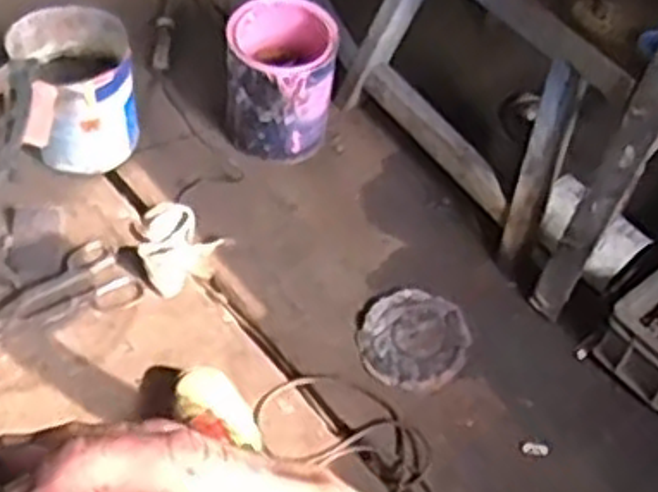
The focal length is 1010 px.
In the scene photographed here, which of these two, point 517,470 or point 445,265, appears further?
point 445,265

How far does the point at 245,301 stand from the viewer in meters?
1.39

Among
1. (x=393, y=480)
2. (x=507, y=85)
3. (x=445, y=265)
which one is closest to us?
(x=393, y=480)

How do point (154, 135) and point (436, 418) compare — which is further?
point (154, 135)

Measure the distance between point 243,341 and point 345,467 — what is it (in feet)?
0.72

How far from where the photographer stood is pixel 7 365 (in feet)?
4.27

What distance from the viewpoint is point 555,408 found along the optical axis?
1345 millimetres

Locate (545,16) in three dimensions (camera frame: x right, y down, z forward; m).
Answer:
(0.244, -0.259, 1.151)

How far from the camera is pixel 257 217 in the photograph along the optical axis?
146.8 centimetres

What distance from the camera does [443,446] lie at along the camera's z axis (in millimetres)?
1286

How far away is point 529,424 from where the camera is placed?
131.0 cm

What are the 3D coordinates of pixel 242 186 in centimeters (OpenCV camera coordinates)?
(-12.9, -8.8, 149.2)

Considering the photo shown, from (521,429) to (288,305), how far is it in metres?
0.35

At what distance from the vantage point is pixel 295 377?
1330 millimetres

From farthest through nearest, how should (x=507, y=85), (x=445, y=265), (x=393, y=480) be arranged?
(x=507, y=85) > (x=445, y=265) > (x=393, y=480)

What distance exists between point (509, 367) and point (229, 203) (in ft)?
1.52

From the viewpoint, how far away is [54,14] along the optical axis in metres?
1.41

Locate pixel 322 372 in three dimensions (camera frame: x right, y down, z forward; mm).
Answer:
(-8, 168, 1335)

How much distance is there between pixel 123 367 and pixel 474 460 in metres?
0.47

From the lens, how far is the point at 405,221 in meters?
1.46

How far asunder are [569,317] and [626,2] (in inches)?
16.68

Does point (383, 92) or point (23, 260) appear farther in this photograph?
point (383, 92)

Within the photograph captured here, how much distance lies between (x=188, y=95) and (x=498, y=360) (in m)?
0.63
